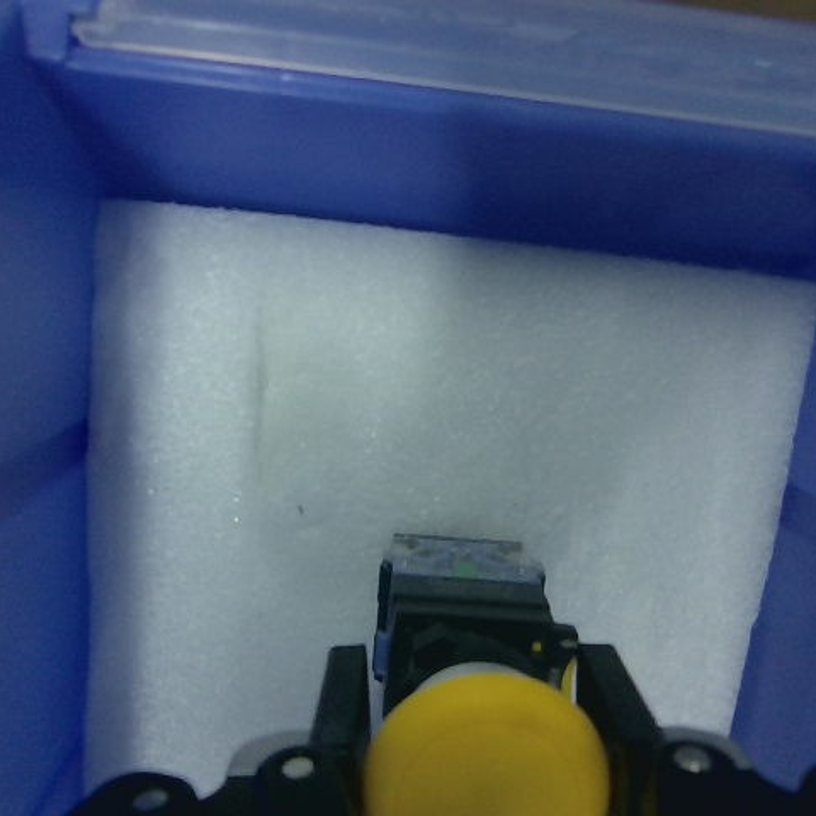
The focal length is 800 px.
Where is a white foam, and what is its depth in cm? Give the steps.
Pixel: (420, 407)
Edges: (91, 493), (777, 524)
Apparent span = √((777 - 91)² + (524 - 493)²) = 687 px
Actual span ≈ 18.8 cm
Distance from the camera = focal length × actual span / apparent span = 800 × 18.8 / 687 = 21.9 cm
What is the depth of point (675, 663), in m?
0.229
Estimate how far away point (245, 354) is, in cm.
20.6
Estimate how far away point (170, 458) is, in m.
0.210
